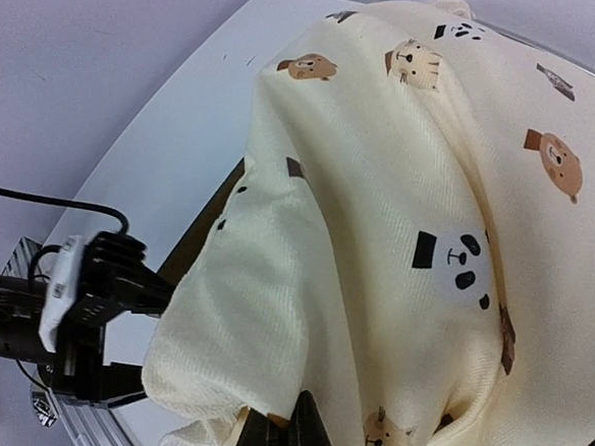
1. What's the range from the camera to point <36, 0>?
351 mm
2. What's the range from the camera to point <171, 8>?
540 mm
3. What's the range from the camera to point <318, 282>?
104 mm
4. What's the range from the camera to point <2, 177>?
448 mm
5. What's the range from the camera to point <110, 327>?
420 mm
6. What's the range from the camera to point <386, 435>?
118 mm
